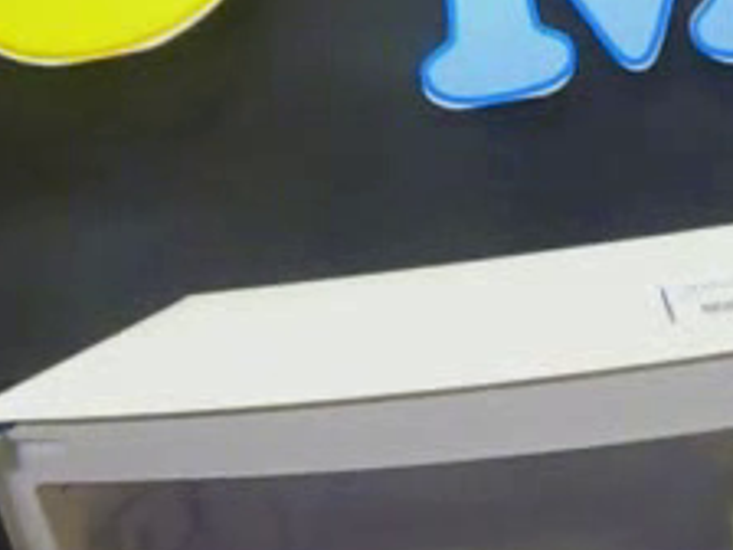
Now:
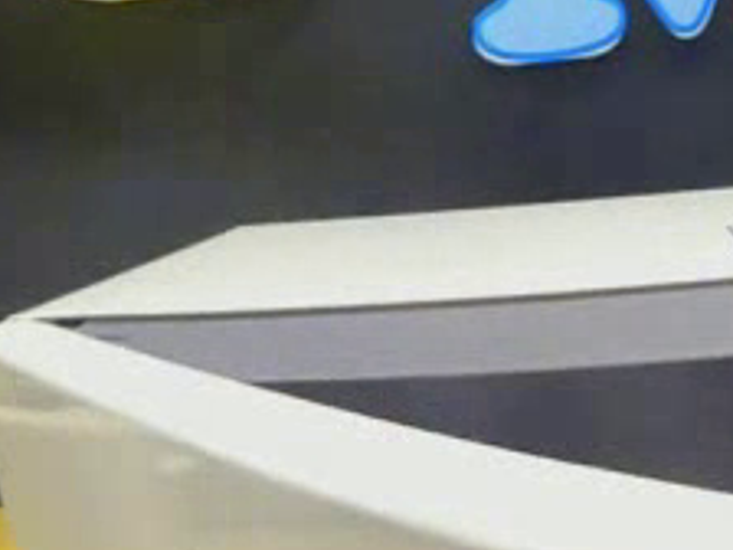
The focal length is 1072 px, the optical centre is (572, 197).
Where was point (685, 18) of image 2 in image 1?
[636, 50]
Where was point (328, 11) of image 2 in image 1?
[275, 62]
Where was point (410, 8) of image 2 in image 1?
[357, 55]
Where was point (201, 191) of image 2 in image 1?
[160, 252]
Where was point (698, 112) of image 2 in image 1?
[657, 144]
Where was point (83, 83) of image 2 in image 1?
[38, 145]
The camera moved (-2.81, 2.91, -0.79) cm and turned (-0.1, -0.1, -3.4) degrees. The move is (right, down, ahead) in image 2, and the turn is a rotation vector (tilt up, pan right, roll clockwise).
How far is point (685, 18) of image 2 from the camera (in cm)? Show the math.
Match in image 1: (636, 50)
Lens distortion: too large to triangulate
Depth ~ 75.9 cm
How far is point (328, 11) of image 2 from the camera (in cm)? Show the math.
Match in image 1: (275, 62)
Lens distortion: too large to triangulate
Depth ~ 76.0 cm
